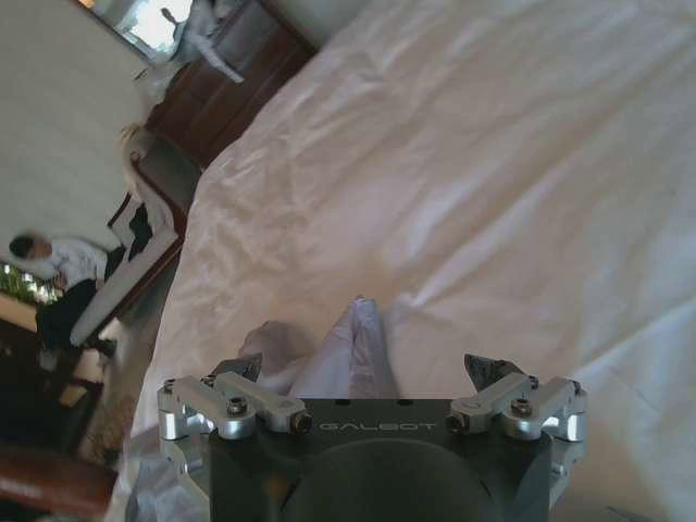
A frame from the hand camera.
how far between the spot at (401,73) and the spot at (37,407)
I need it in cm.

368.3 cm.

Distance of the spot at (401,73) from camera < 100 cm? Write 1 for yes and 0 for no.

1

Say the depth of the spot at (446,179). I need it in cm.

52.3 cm.

